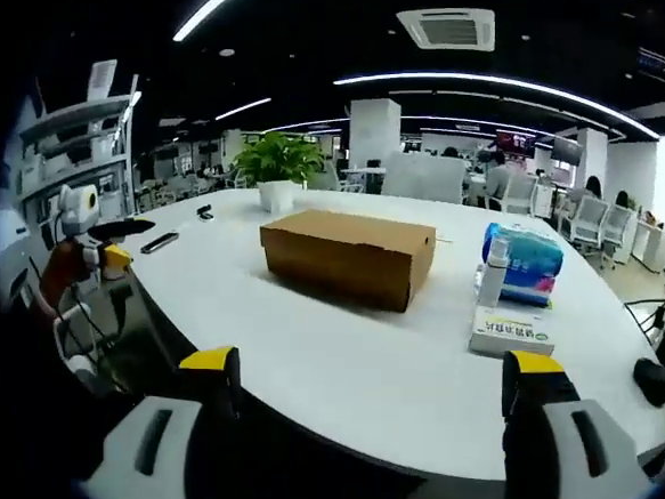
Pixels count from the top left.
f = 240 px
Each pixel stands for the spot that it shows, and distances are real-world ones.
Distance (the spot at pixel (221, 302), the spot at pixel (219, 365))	33.8 centimeters
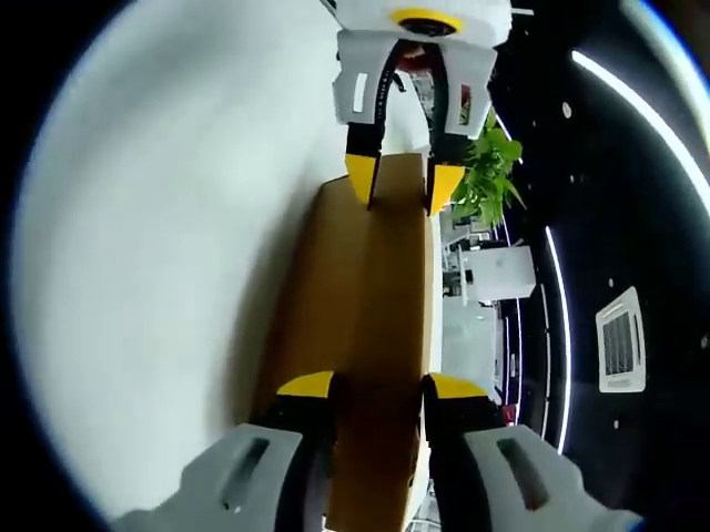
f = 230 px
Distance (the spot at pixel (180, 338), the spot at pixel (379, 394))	11.7 centimeters
